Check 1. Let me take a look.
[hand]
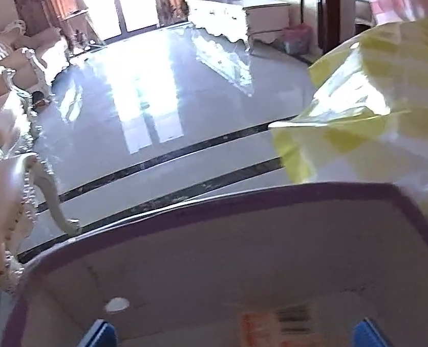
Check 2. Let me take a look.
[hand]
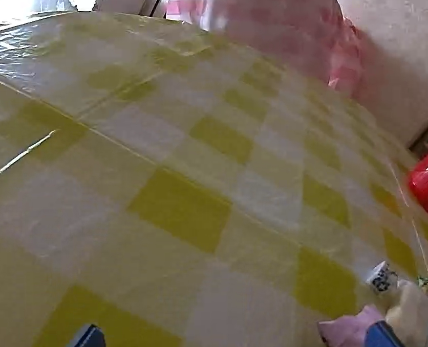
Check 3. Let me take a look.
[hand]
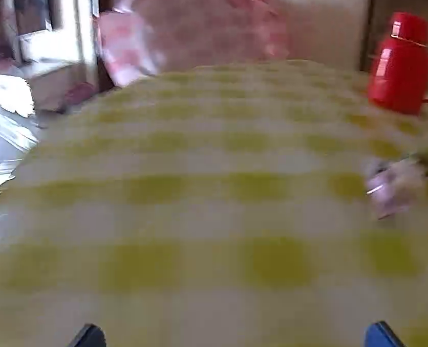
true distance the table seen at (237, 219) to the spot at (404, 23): 0.60 m
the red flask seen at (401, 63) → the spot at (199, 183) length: 0.55 m
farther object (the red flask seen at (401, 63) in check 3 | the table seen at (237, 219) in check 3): The red flask
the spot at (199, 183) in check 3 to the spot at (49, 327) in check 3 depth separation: 0.16 m
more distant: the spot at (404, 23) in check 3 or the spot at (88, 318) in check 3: The spot at (404, 23) in check 3
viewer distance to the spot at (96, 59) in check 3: 2.42 m
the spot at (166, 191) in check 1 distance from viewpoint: 1.46 m
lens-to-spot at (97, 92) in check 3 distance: 2.59 m
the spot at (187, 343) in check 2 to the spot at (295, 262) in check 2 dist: 0.10 m
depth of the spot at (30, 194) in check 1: 0.92 m
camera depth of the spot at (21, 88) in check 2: 0.22 m
